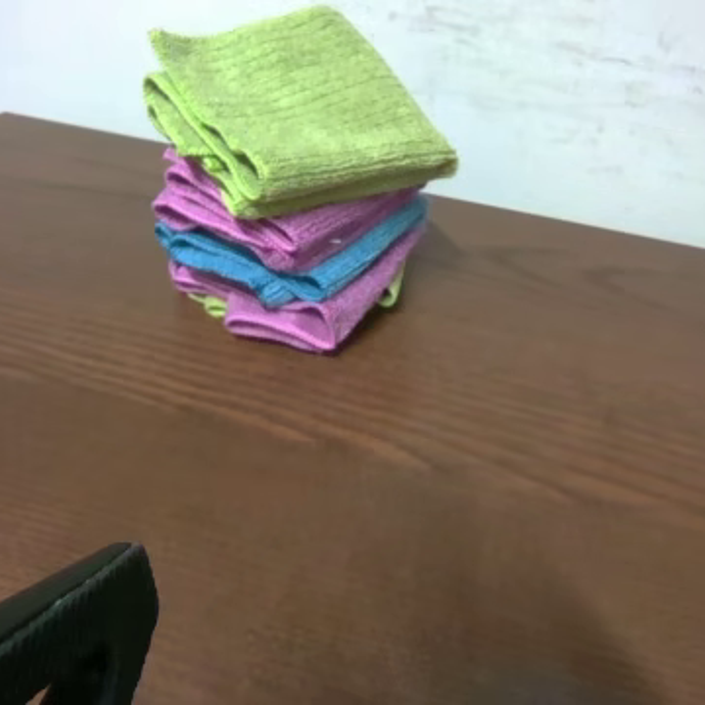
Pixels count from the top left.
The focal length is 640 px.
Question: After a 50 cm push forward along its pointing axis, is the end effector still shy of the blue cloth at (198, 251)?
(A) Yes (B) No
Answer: B

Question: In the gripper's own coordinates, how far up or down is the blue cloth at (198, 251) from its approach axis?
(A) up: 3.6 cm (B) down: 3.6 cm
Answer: B

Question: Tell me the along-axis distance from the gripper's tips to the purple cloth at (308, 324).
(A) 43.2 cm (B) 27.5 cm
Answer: B

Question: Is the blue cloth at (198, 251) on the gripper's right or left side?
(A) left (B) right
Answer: A

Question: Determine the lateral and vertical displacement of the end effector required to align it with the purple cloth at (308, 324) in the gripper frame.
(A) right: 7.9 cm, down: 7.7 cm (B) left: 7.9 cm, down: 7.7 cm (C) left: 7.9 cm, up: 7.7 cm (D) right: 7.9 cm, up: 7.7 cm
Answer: B

